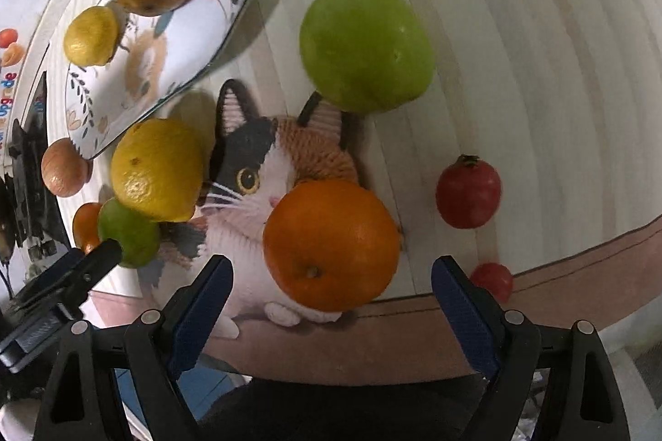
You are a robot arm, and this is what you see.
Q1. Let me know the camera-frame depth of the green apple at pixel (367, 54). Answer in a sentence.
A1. The camera is 9.1 cm from the green apple at pixel (367, 54).

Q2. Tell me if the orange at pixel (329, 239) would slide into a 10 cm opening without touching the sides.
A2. Yes.

